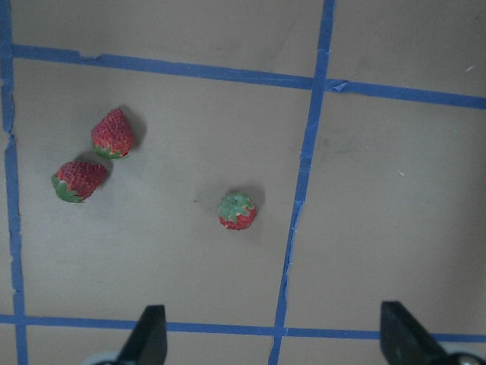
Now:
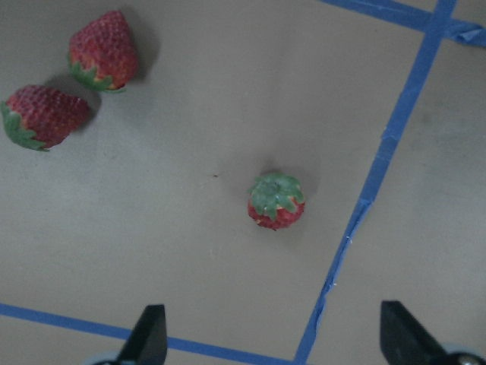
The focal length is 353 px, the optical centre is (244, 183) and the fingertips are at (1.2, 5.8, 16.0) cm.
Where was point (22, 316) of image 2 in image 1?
[72, 324]
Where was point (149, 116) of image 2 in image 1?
[146, 169]
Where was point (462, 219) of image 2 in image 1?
[367, 203]
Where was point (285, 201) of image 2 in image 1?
[241, 209]
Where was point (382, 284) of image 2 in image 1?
[324, 257]
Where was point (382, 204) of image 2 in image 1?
[310, 202]
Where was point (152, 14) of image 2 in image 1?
[138, 106]
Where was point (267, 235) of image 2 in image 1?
[237, 236]
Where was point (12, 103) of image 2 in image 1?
[60, 175]
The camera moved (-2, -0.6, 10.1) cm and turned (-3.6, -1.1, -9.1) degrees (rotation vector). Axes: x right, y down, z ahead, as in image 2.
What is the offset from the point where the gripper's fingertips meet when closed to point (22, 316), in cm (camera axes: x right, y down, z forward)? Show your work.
In image 1: (72, 324)
Lens distortion: small
With the camera's turn undone = (72, 324) rotated by (3.6, 1.1, 9.1) degrees = (66, 270)
Parallax in y = 270 - 316 = -46 px
Pixels from centre = 270 - 183 = 87 px
Depth = (focal length × move down - pixels from centre × move ahead) / parallax = (353 × (-0.6) - 87 × 10.1) / (-46) = (-211.8 - 878.7) / (-46) = -1090.5 / (-46) = 23.7 cm
Right of the camera = (x - centre x) × depth / focal length = (22 - 244) × 23.7 / 353 = -14.9 cm
Down from the camera = (y - centre y) × depth / focal length = (316 - 183) × 23.7 / 353 = 8.9 cm
From the fingertips = (right, down, depth) - fingertips = (-14.9, 8.9, 23.7) - (1.2, 5.8, 16.0) = (-16.1, 3.1, 7.7) cm
Between the fingers? no
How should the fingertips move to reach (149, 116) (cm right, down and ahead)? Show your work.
In image 1: (146, 169)
Lens distortion: small
With the camera's turn undone = (146, 169) rotated by (3.6, 1.1, 9.1) degrees = (158, 132)
Parallax in y = 132 - 116 = 16 px
Pixels from centre = 132 - 183 = -51 px
Depth = (focal length × move down - pixels from centre × move ahead) / parallax = (353 × (-0.6) - (-51) × 10.1) / 16 = (-211.8 - (-515.1)) / 16 = 303.3 / 16 = 19.0 cm
Right of the camera = (x - centre x) × depth / focal length = (149 - 244) × 19.0 / 353 = -5.1 cm
Down from the camera = (y - centre y) × depth / focal length = (116 - 183) × 19.0 / 353 = -3.6 cm
From the fingertips = (right, down, depth) - fingertips = (-5.1, -3.6, 19.0) - (1.2, 5.8, 16.0) = (-6.3, -9.4, 3.0) cm
Between the fingers? no
